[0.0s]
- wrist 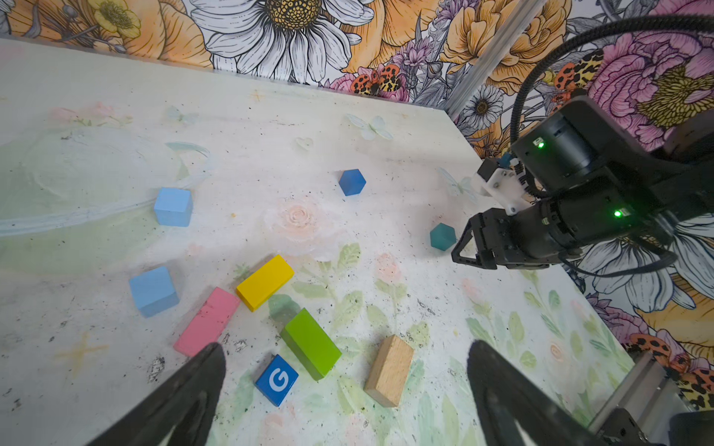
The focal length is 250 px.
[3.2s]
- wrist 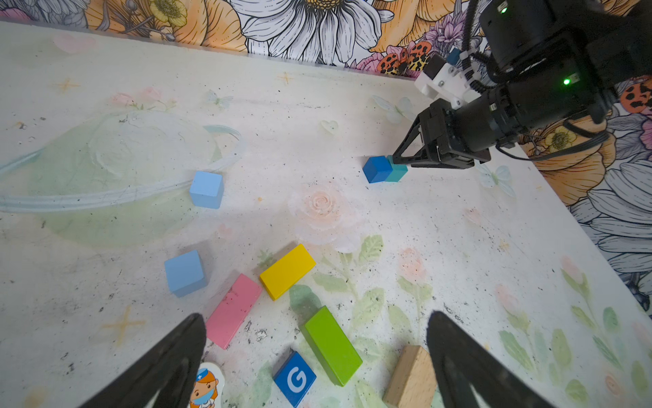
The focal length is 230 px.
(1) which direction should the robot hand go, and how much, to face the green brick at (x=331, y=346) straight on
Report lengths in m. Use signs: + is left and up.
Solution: [-0.015, -0.136]
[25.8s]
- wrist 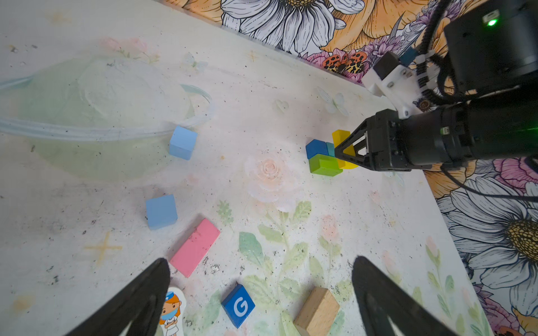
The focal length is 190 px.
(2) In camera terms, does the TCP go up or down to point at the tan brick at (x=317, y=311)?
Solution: down
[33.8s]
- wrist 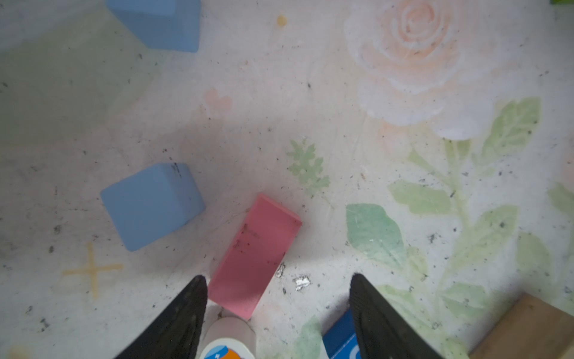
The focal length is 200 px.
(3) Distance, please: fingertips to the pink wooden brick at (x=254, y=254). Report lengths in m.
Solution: 0.024
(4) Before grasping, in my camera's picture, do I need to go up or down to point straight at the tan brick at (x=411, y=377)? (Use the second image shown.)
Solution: down
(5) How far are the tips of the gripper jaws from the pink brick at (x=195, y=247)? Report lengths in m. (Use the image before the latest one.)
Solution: 0.168
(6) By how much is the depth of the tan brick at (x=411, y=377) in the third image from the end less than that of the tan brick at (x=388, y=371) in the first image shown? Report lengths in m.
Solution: 0.042
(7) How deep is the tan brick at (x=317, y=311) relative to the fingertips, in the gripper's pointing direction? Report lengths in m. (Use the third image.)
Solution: 0.081
